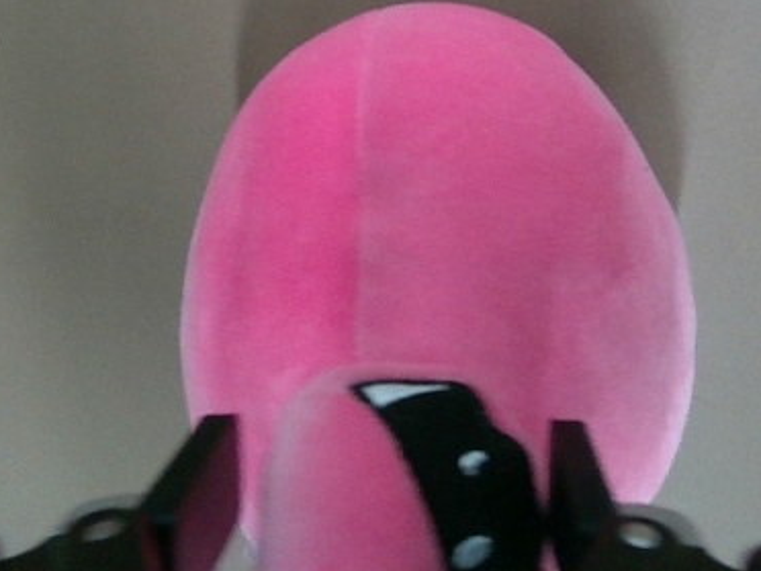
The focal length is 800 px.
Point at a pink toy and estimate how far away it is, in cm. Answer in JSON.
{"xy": [438, 256], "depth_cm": 15.3}
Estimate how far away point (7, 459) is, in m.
0.383
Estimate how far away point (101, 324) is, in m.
0.331
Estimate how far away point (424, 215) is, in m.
0.158
